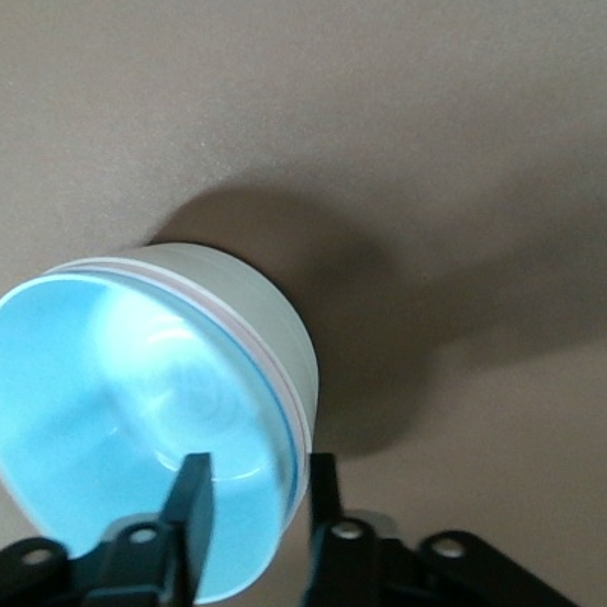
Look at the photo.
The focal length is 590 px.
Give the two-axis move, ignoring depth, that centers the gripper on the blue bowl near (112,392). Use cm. left 5.9, up 0.7
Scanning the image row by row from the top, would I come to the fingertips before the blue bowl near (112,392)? no
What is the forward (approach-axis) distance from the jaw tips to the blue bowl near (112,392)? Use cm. 6.2
